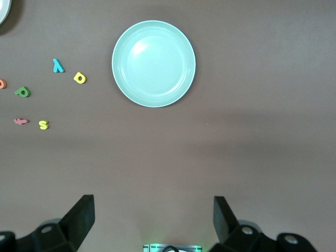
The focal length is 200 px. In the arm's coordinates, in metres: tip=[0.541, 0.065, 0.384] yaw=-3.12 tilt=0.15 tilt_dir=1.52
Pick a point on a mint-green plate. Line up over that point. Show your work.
Mint-green plate: at (154, 64)
Going straight down, the gripper lands at: (165, 110)
Error right in the image: about -0.024 m
Error up in the image: about 0.120 m
Image right, in the arm's axes = (cos(yaw), sin(yaw)) = (cos(-3.12), sin(-3.12)) = (-1.000, -0.022)
Image up, in the arm's axes = (-sin(yaw), cos(yaw)) = (0.022, -1.000)
Move = error right * image right + error up * image up = -0.024 * (-1.000, -0.022) + 0.120 * (0.022, -1.000) = (0.027, -0.119) m
Target = tip + move = (0.541, 0.065) + (0.027, -0.119) = (0.568, -0.054) m
Distance to move = sqrt(0.027^2 + (-0.119)^2) = 0.122 m
Lined up before the move (within 0.02 m)? 0.122 >= 0.02, so no
